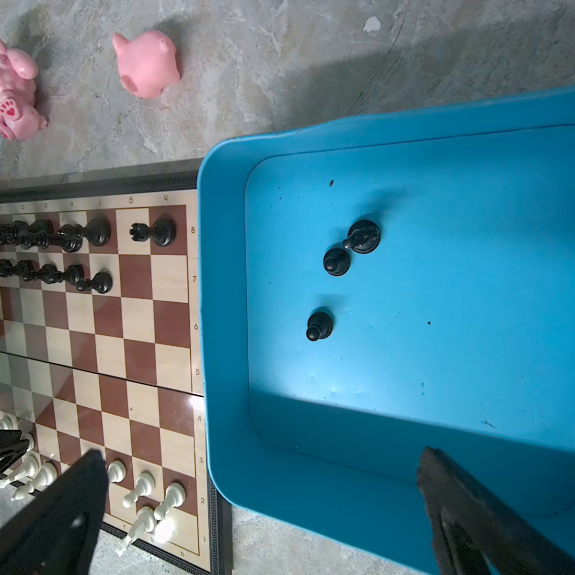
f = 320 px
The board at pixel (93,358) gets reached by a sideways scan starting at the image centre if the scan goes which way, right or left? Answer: Left
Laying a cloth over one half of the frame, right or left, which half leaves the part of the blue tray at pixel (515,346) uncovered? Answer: Left
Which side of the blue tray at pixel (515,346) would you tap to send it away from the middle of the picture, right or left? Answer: Left
